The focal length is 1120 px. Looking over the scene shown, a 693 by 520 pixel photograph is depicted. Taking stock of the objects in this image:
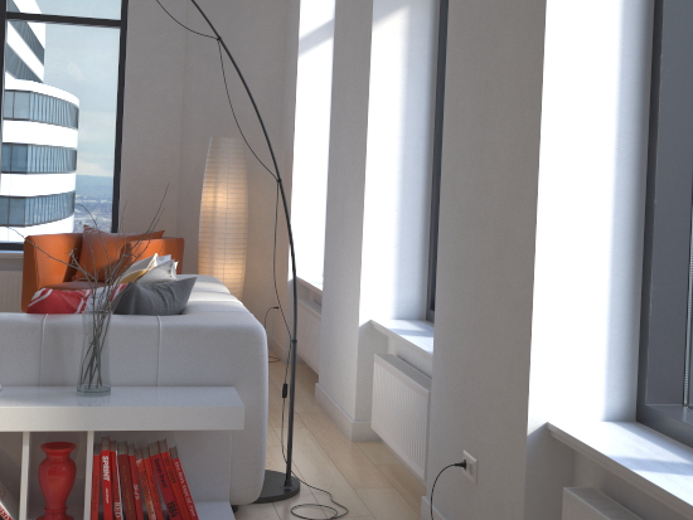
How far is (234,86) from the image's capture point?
8548 mm

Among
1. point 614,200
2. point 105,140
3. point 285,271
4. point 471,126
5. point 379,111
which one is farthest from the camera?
point 105,140

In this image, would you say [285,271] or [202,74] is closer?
[285,271]

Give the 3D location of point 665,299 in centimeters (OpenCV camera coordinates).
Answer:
(94, 11, 327)

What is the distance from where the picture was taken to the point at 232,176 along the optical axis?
8.03 m

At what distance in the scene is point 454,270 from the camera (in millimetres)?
4004

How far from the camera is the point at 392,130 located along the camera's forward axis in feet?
18.0

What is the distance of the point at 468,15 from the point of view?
391 centimetres

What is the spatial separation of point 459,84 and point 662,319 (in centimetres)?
120

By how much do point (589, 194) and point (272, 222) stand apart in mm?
5295

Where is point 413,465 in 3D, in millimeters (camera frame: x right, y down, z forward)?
(276, 834, 4620)

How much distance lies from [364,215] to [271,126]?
3067mm

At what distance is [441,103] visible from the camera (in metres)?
5.46

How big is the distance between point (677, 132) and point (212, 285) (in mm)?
2898

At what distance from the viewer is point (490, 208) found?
11.9 feet

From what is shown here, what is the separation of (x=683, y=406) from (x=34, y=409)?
204cm

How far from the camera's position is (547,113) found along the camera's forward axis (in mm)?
3213

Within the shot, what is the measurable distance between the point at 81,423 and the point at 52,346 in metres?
0.43

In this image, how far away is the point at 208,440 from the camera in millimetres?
4168

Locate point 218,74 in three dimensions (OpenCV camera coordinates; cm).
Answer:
(-99, -144, 864)

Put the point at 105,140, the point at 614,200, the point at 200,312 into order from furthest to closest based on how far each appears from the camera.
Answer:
the point at 105,140 → the point at 200,312 → the point at 614,200

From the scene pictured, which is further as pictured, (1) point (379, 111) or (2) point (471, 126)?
(1) point (379, 111)

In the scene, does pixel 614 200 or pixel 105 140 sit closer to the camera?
pixel 614 200
